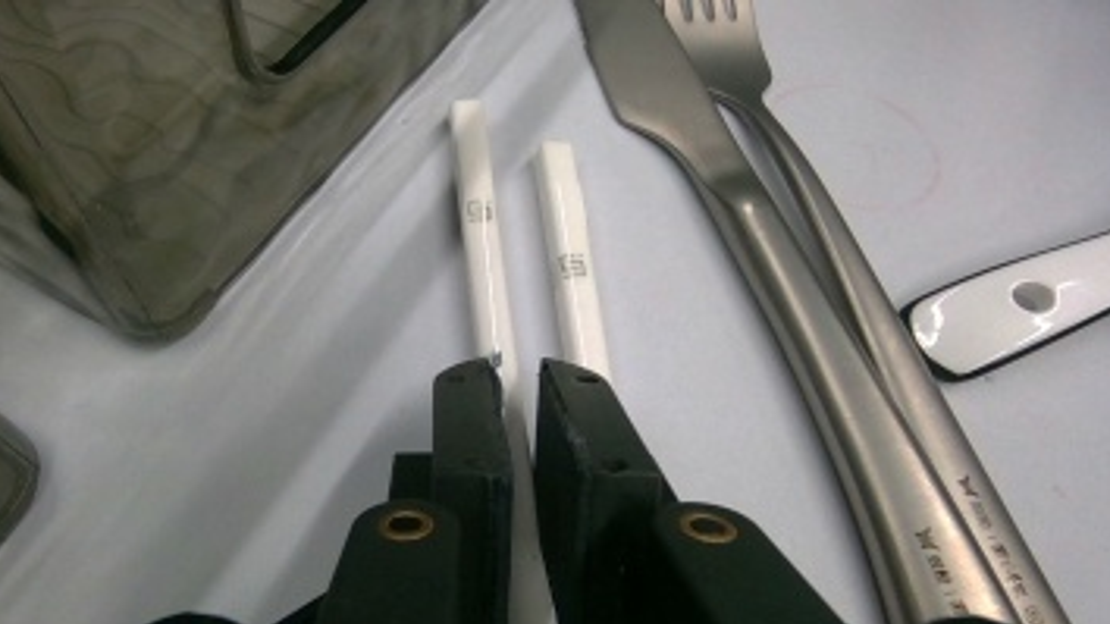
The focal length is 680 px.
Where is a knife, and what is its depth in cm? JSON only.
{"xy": [942, 581], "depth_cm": 10.2}
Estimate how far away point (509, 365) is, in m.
0.105
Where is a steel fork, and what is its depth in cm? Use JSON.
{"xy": [848, 277], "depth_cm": 13.1}
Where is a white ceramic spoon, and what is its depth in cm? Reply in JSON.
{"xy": [995, 315], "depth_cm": 12.2}
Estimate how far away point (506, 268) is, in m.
0.133
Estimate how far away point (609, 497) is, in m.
0.073
